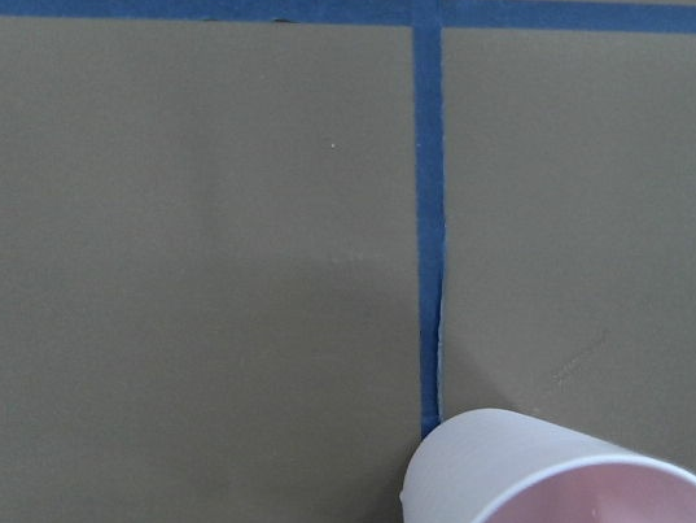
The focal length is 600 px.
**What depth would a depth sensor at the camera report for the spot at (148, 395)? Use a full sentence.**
The spot at (148, 395) has a depth from the camera of 194 millimeters.

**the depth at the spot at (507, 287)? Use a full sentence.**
Relative to the camera, the spot at (507, 287) sits at a depth of 203 millimeters.

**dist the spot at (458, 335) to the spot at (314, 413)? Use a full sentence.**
The straight-line distance between the spot at (458, 335) and the spot at (314, 413) is 55 millimeters.

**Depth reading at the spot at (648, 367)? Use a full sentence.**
The distance between the camera and the spot at (648, 367) comes out to 207 millimeters.

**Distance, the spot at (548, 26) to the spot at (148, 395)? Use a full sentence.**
The estimated distance from the spot at (148, 395) to the spot at (548, 26) is 180 millimeters.

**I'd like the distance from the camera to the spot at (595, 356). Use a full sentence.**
In this image, the depth of the spot at (595, 356) is roughly 205 millimeters.

